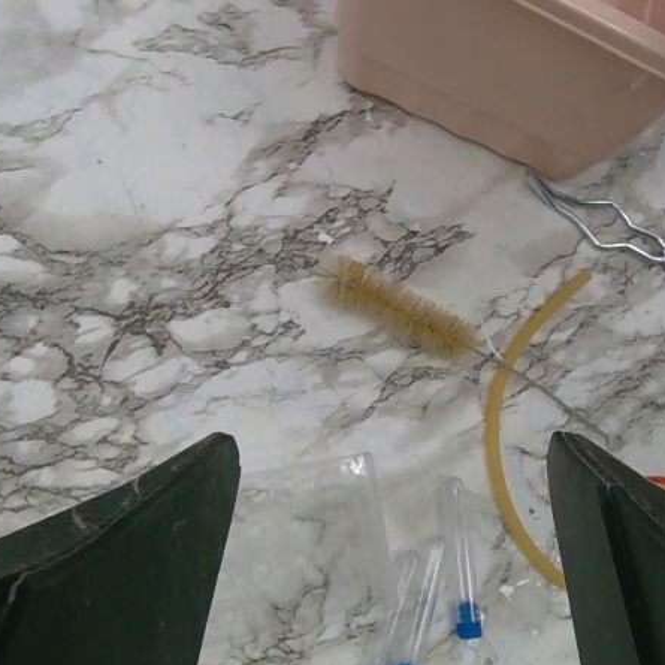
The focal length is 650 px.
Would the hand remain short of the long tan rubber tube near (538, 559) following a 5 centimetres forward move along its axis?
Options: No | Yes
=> Yes
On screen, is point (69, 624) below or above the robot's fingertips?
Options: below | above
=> below
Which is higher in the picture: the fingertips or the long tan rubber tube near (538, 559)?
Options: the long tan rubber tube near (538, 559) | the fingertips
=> the fingertips
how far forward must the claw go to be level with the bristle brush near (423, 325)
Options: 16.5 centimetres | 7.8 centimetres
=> 16.5 centimetres
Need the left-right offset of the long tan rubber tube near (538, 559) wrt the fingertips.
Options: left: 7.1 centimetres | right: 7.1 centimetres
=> right: 7.1 centimetres
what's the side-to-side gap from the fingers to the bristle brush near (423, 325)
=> right: 0.6 centimetres
